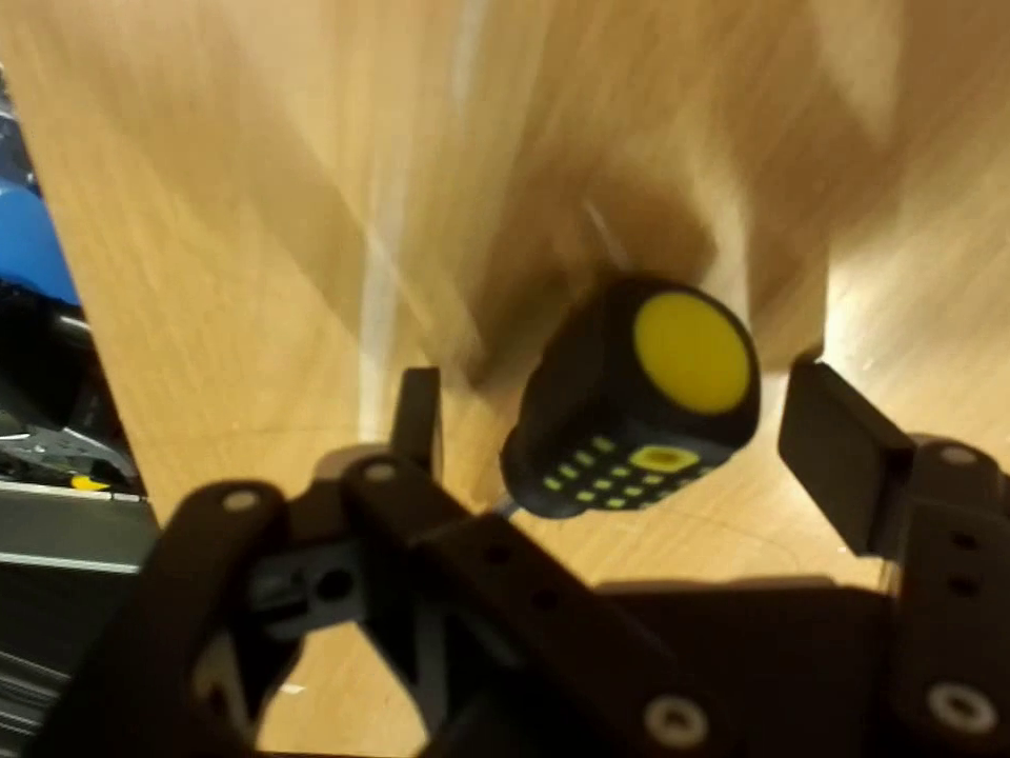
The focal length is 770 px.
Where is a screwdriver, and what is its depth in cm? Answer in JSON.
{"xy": [642, 393], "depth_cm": 12.6}
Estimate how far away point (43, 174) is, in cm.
13.4
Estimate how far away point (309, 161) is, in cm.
13.2
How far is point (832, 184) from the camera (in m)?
0.134
